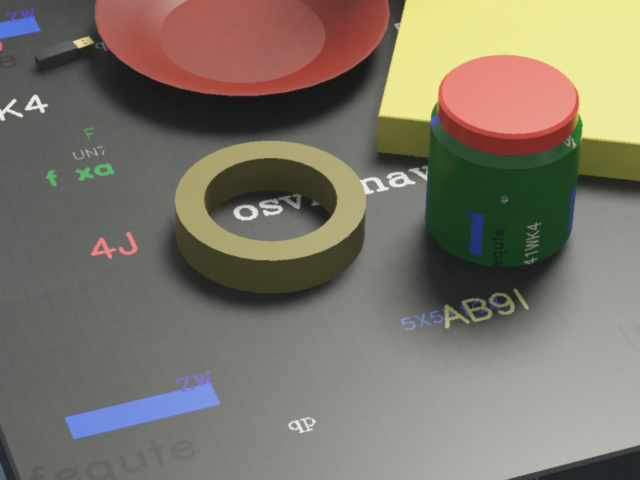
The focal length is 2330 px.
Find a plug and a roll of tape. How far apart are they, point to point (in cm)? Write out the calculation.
Plug: at (63, 53), depth ≈ 145.8 cm
Roll of tape: at (270, 257), depth ≈ 128.6 cm
Offset in the image plane ≈ 18.3 cm
Depth offset = 145.8 - 128.6 = 17.2 cm
Straight-line distance = √(offset in the image plane² + depth offset²) = √(18.3² + 17.2²) = 25.1 cm
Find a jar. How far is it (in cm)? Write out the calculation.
Pixel: (503, 161)
Edges: (497, 267), (510, 55)
Apparent span = √((510 - 497)² + (267 - 55)²) = 212 px
Actual span ≈ 12.0 cm
Depth = focal length · actual span / apparent span = 2330 · 12.0 / 212 = 131.9 cm
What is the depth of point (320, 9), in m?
1.507
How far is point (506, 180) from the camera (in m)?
1.272
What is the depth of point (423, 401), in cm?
123.5
